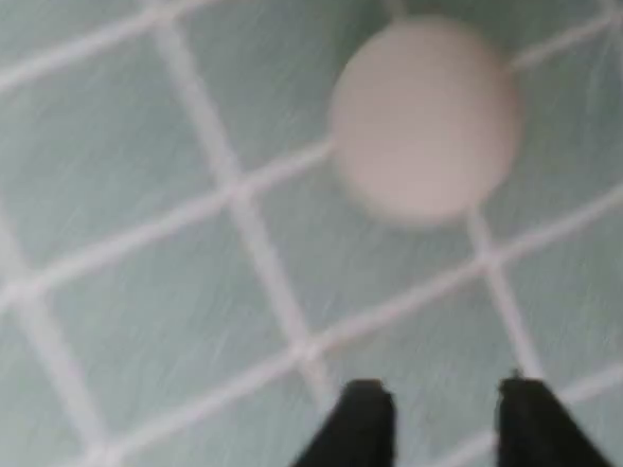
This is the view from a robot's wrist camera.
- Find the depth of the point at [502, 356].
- 22.9 centimetres
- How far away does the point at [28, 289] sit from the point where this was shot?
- 21.4 centimetres
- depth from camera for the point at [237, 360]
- 22.1 centimetres
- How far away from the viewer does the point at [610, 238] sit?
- 22.9 centimetres
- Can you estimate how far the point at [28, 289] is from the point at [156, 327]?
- 2.8 centimetres
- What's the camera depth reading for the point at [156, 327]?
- 21.8 centimetres
